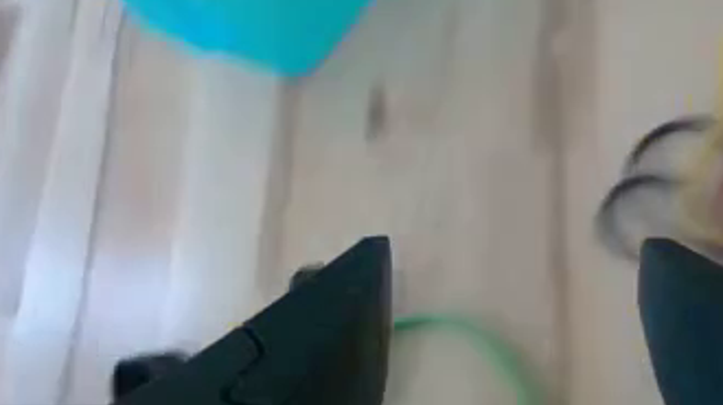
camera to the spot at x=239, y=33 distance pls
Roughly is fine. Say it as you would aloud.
Twenty-six centimetres
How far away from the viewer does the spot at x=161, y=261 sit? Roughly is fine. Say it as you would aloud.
Thirty centimetres
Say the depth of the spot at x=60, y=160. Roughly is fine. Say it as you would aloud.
Thirty-five centimetres
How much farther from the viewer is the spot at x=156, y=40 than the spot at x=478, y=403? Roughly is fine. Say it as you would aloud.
Twelve centimetres
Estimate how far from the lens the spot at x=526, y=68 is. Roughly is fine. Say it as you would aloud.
Twenty-four centimetres
